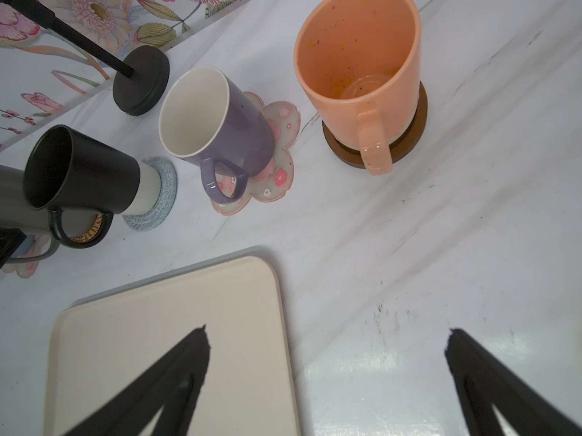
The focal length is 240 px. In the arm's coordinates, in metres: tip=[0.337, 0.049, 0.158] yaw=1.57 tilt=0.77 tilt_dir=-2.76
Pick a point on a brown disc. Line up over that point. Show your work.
Brown disc: at (412, 138)
Where the gripper would land: (376, 299)
Error right in the picture ~ 0.044 m
Error up in the picture ~ 0.141 m
Picture right, in the arm's axes = (cos(yaw), sin(yaw)) = (cos(1.57), sin(1.57)) = (0.001, 1.000)
Picture up, in the arm's axes = (-sin(yaw), cos(yaw)) = (-1.000, 0.001)
Move = error right * picture right + error up * picture up = 0.044 * (0.001, 1.000) + 0.141 * (-1.000, 0.001) = (-0.141, 0.044) m
Goal = tip + move = (0.337, 0.049) + (-0.141, 0.044) = (0.196, 0.093) m
Distance to move = sqrt((-0.141)**2 + 0.044**2) = 0.148 m
Lined up before moving (within 0.02 m)? 0.148 >= 0.02, so no
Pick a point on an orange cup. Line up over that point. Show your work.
Orange cup: at (358, 75)
Where the gripper would land: (376, 299)
Error right in the picture ~ -0.003 m
Error up in the picture ~ 0.206 m
Picture right, in the arm's axes = (cos(yaw), sin(yaw)) = (cos(1.57), sin(1.57)) = (0.001, 1.000)
Picture up, in the arm's axes = (-sin(yaw), cos(yaw)) = (-1.000, 0.001)
Move = error right * picture right + error up * picture up = -0.003 * (0.001, 1.000) + 0.206 * (-1.000, 0.001) = (-0.206, -0.003) m
Goal = tip + move = (0.337, 0.049) + (-0.206, -0.003) = (0.131, 0.046) m
Distance to move = sqrt((-0.206)**2 + (-0.003)**2) = 0.206 m
Lined up before moving (within 0.02 m)? 0.206 >= 0.02, so no
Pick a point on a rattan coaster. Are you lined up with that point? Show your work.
Rattan coaster: at (93, 232)
Where the gripper would land: (376, 299)
Error right in the picture ~ -0.344 m
Error up in the picture ~ 0.069 m
Picture right, in the arm's axes = (cos(yaw), sin(yaw)) = (cos(1.57), sin(1.57)) = (0.001, 1.000)
Picture up, in the arm's axes = (-sin(yaw), cos(yaw)) = (-1.000, 0.001)
Move = error right * picture right + error up * picture up = -0.344 * (0.001, 1.000) + 0.069 * (-1.000, 0.001) = (-0.069, -0.344) m
Goal = tip + move = (0.337, 0.049) + (-0.069, -0.344) = (0.268, -0.295) m
Distance to move = sqrt((-0.069)**2 + (-0.344)**2) = 0.351 m
Lined up (within 0.02 m)? 0.351 >= 0.02, so no
